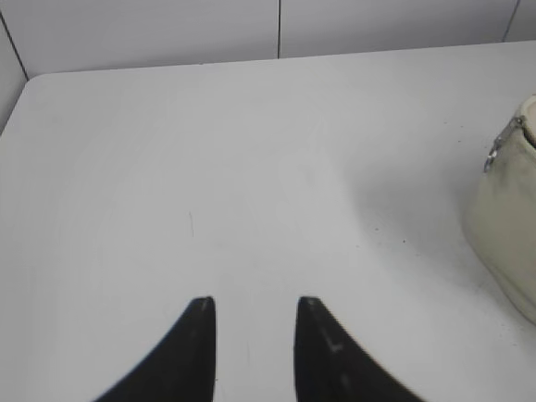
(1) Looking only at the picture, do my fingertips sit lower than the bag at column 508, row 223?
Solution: Yes.
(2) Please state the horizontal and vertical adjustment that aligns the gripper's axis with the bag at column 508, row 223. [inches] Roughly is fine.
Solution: Right: 8 inches, down: 3 inches.
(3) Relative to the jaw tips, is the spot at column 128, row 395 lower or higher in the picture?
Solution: Lower.
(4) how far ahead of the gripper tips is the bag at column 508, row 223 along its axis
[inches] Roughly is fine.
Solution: ~10 inches.
